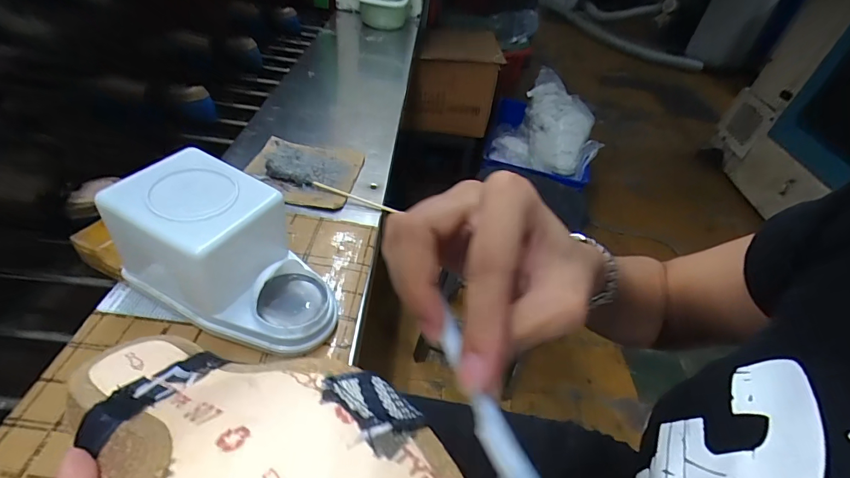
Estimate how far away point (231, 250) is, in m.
0.302
